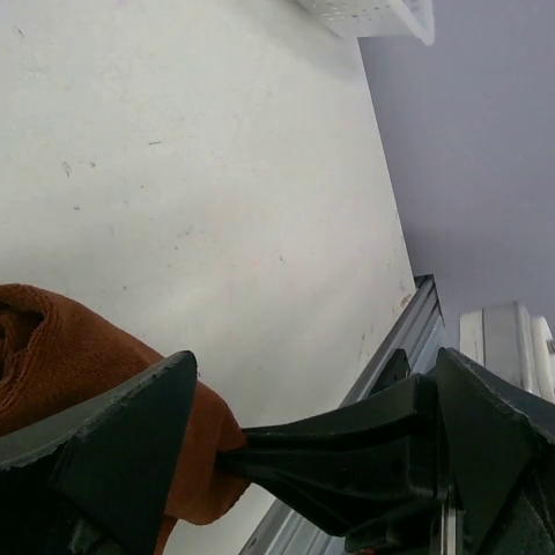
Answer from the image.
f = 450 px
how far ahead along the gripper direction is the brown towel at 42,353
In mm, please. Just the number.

5

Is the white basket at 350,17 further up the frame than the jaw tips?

yes

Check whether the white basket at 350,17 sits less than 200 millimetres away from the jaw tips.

no

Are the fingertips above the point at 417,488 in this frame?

yes

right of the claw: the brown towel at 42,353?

no

